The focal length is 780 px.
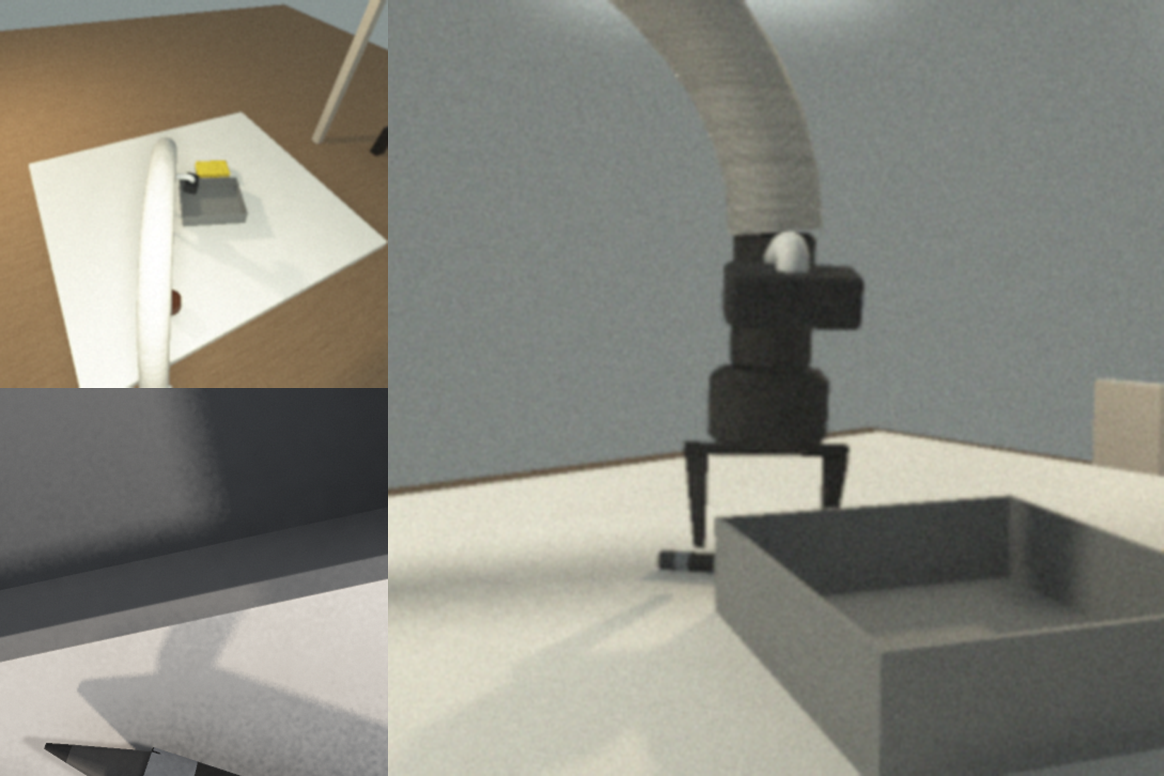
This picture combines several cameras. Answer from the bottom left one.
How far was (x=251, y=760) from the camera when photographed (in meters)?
0.141

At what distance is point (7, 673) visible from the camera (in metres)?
0.141

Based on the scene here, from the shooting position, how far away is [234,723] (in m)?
0.140

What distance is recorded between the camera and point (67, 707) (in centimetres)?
14.2

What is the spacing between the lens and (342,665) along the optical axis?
0.137m

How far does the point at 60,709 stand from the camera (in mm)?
142
